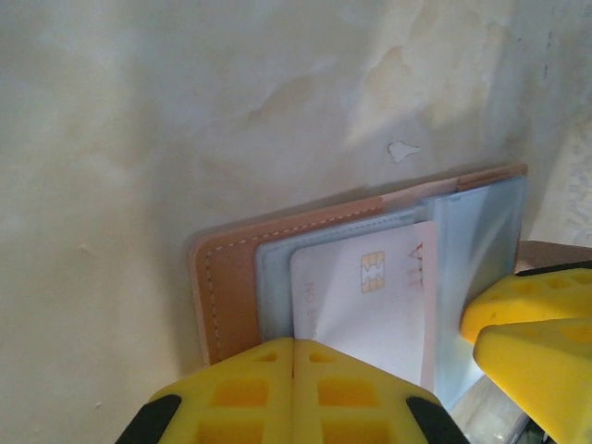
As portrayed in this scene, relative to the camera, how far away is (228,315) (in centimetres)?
8.4

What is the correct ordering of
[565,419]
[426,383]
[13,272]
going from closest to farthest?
[13,272], [565,419], [426,383]

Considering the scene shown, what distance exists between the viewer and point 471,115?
0.451ft

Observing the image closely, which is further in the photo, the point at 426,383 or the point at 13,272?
the point at 426,383

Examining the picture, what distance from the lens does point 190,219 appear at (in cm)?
7.7

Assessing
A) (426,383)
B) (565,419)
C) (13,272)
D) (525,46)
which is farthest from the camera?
(525,46)

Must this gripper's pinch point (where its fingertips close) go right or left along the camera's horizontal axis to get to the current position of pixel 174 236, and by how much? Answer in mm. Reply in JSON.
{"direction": "left", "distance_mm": 25}

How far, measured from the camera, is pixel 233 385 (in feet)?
0.235

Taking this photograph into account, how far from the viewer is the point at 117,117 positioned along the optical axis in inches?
2.57

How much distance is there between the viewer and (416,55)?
112mm

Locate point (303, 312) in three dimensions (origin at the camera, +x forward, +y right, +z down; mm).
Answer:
(94, 4, 22)

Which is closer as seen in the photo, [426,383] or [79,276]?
[79,276]

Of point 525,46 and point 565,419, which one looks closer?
point 565,419

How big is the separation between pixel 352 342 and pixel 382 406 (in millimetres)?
44

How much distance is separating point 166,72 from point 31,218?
3.5 cm

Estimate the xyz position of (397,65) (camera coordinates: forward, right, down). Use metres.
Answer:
(0.108, 0.032, -0.048)

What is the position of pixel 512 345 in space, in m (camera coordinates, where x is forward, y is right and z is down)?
(0.120, 0.074, 0.040)

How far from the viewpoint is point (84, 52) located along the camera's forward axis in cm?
6.1

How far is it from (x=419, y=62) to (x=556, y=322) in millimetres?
98

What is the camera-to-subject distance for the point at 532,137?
0.175 m

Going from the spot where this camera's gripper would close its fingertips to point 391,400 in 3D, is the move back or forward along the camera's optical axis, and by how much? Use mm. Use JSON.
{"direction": "back", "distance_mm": 31}

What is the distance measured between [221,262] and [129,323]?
0.073 ft

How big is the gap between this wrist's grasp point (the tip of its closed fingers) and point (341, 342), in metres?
0.017

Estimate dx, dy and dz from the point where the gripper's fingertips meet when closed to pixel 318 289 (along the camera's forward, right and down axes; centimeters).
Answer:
(0.2, 0.7, -1.7)

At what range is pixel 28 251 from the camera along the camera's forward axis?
0.200 ft

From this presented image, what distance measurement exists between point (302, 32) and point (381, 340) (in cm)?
8.9

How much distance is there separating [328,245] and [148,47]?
6.0cm
